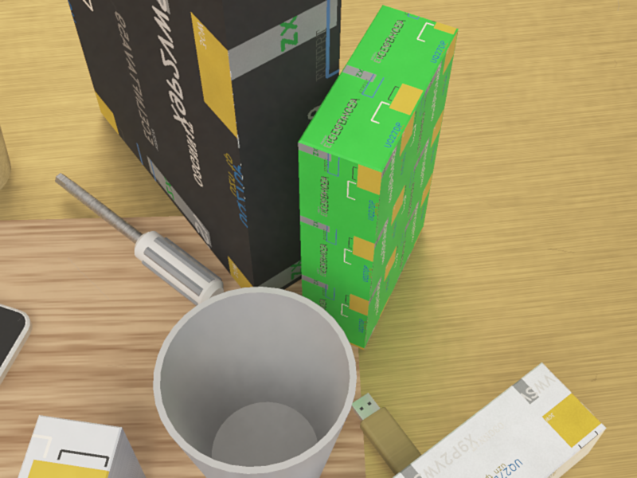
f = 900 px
Prompt: What's the range from the camera to the box @ (372, 167)?
1) 100 millimetres
2) 156 millimetres
3) 382 millimetres
4) 244 millimetres
Response: 3)

Prompt: What distance is the cup @ (255, 385) from the camera at?
1) 912 millimetres
2) 3212 millimetres
3) 486 millimetres
4) 1711 millimetres
Response: 3)

Prompt: Work out which of pixel (274, 1) and pixel (208, 225) is closer to the camera.
1) pixel (208, 225)
2) pixel (274, 1)
Response: 2)

Prompt: For this image, determine the depth of the screwdriver @ (155, 251).
1) 535 millimetres
2) 1104 millimetres
Response: 1)

